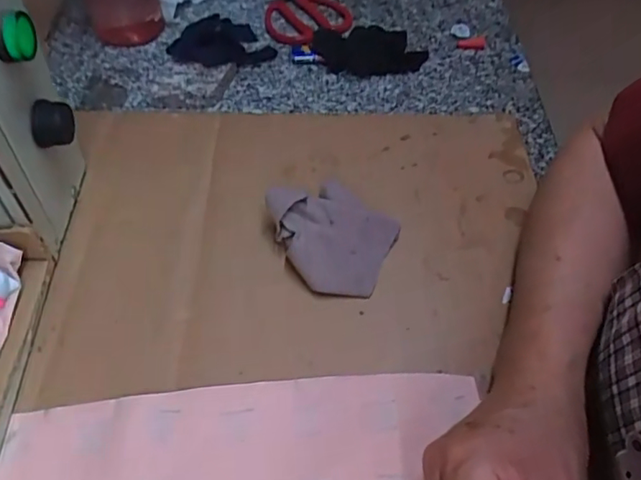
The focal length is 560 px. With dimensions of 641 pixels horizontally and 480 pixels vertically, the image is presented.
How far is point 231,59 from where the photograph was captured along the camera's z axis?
0.558m

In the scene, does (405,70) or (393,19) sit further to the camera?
(393,19)

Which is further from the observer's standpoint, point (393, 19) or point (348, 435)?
point (393, 19)

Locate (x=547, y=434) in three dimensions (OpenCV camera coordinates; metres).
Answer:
(0.108, 0.092, 0.266)

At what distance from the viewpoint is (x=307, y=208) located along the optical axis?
409 millimetres

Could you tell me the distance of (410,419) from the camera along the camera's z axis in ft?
1.120

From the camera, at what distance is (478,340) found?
0.370 metres

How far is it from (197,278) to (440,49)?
1.213ft

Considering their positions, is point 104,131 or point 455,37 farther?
point 455,37

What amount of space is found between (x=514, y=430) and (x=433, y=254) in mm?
169

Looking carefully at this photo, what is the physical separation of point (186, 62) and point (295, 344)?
31.6 cm

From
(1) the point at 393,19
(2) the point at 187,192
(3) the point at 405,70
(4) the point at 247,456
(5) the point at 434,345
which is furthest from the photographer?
(1) the point at 393,19

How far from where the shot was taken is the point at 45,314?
38.3 centimetres

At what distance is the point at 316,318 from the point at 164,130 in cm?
24.5

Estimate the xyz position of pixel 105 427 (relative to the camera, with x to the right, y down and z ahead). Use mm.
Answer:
(-128, 112, 332)

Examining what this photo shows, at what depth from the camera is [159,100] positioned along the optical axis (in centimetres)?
52.4

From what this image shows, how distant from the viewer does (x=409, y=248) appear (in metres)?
0.413

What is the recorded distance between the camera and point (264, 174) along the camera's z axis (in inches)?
18.30

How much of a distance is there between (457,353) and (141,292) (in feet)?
0.743

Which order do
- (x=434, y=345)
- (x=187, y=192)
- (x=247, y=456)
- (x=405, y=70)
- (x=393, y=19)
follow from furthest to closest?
(x=393, y=19) > (x=405, y=70) > (x=187, y=192) > (x=434, y=345) > (x=247, y=456)

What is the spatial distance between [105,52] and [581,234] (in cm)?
49.6

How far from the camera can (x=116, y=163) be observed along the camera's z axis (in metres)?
0.475

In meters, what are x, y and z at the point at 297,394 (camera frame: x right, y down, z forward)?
(-0.014, 0.096, 0.346)
